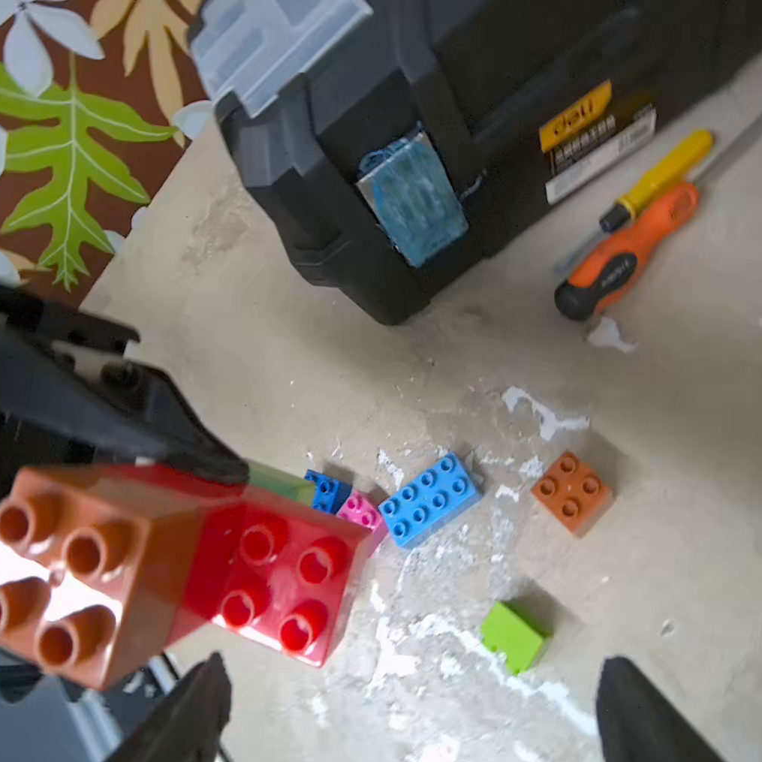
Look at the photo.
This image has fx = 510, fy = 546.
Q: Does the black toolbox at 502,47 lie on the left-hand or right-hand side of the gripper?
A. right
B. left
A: A
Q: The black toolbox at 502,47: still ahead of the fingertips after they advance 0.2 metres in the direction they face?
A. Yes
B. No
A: A
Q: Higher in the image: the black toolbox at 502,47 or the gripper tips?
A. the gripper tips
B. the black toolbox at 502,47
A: B
